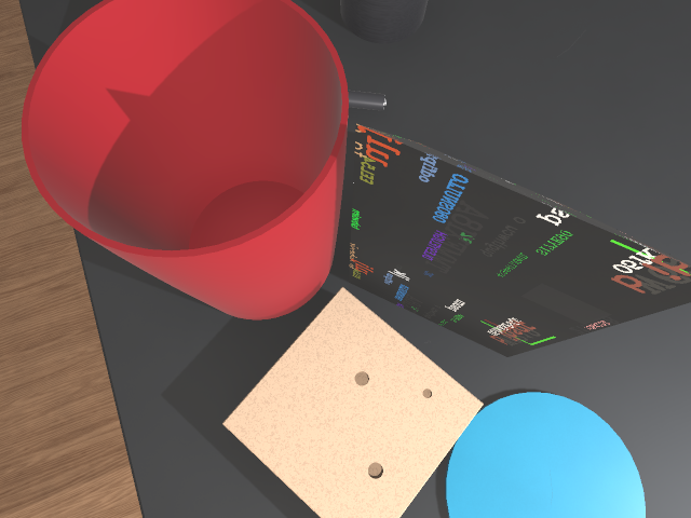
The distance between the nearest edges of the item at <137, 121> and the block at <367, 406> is 0.5 inches.
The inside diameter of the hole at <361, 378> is 0.3 inches.
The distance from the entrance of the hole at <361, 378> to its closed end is 0.4 inches.
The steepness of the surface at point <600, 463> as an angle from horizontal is 0°.
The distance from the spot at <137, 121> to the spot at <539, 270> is 6.8 inches.
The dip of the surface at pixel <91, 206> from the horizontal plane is 88°.
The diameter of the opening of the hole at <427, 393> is 0.2 inches.
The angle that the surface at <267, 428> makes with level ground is 0°.
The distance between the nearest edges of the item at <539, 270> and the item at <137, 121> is 0.2 inches.
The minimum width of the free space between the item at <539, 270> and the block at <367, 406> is 0.4 inches.
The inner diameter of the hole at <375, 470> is 0.3 inches.
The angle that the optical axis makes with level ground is 73°.
